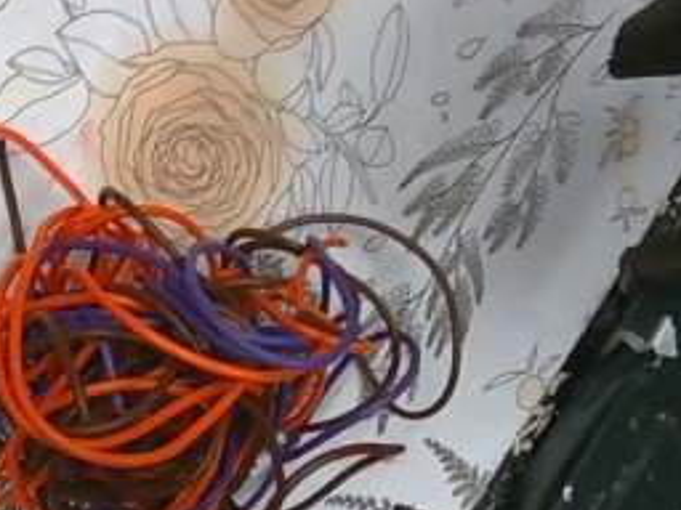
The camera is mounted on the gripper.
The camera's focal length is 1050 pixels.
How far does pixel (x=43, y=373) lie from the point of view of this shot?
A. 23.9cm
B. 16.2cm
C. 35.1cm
B. 16.2cm
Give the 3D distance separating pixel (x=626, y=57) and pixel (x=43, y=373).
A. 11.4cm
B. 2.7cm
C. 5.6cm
A. 11.4cm
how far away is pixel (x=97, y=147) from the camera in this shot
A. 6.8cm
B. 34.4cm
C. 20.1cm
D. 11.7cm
C. 20.1cm
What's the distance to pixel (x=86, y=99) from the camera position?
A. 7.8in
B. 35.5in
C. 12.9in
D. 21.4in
A. 7.8in
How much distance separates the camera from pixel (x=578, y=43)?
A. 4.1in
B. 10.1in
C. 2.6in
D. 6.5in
B. 10.1in
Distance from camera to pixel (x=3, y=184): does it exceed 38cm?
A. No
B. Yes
A. No
